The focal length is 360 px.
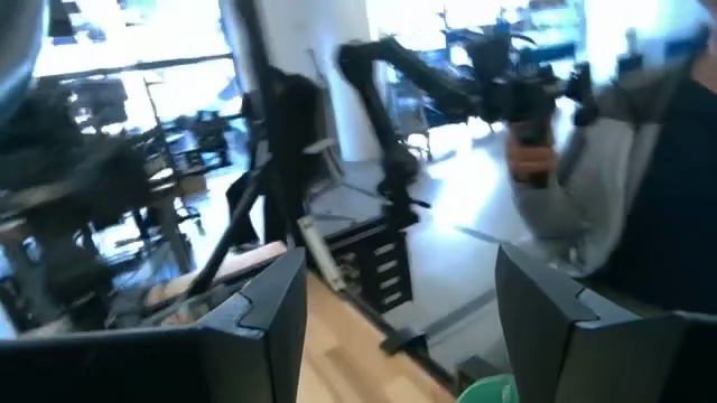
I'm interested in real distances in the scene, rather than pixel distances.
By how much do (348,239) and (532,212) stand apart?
362 millimetres

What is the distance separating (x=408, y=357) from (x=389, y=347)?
28 millimetres

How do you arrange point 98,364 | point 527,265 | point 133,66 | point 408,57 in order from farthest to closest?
point 133,66, point 408,57, point 527,265, point 98,364

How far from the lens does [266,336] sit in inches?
2.60

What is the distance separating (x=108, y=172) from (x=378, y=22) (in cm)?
457.9

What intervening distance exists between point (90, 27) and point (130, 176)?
403.0 centimetres

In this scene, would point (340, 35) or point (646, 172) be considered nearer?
point (646, 172)

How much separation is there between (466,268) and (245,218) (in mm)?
1749

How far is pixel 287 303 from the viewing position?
82mm

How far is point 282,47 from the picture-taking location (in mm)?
4176

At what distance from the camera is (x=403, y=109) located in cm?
454.4

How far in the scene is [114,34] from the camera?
130.98 inches

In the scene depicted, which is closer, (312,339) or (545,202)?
(312,339)

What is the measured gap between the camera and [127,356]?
0.042m

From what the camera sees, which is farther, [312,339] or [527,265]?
[312,339]

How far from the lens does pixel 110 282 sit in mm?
555

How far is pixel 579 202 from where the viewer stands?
67.6cm

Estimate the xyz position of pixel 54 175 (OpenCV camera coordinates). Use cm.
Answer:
(-24.2, -2.4, 28.3)

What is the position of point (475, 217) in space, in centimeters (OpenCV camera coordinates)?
(87.5, 9.7, 277.0)

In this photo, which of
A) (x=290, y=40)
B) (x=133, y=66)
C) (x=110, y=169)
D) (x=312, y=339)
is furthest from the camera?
(x=290, y=40)

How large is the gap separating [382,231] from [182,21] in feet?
12.511

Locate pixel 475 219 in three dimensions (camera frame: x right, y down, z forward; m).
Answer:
(0.862, 0.112, 2.727)

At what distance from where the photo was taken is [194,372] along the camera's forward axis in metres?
0.043
